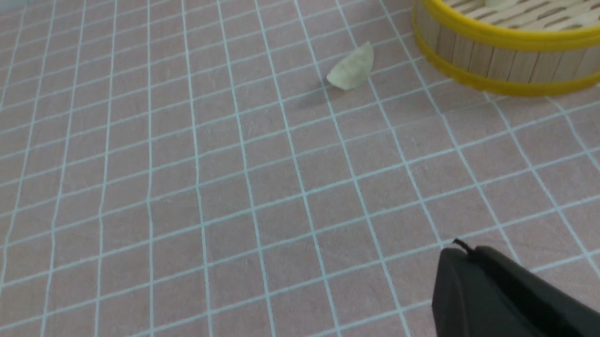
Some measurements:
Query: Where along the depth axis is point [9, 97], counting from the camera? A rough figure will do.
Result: Close to 54 cm.
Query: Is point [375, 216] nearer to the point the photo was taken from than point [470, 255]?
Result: No
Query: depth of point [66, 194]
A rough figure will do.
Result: Roughly 44 cm from the viewpoint.
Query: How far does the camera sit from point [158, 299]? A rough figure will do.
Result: 36 cm.
